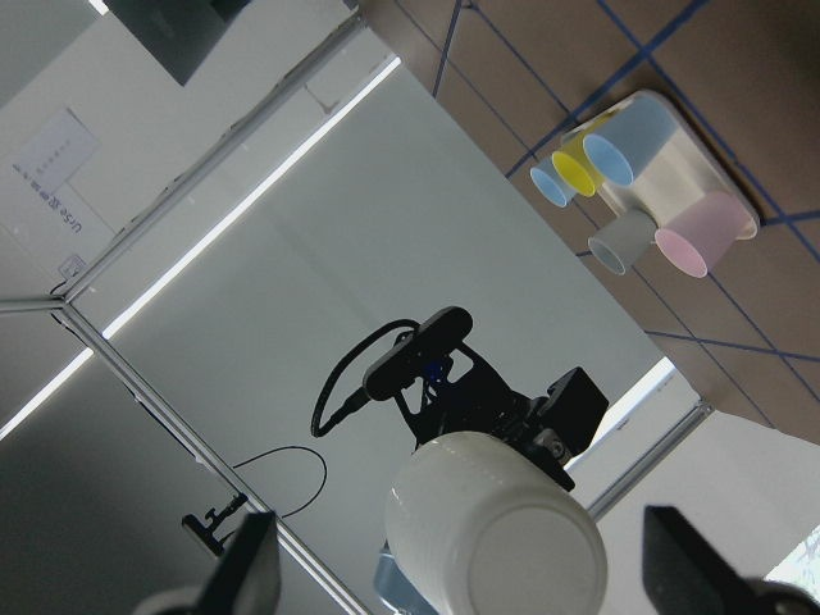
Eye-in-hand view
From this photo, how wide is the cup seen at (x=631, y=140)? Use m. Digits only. 0.061
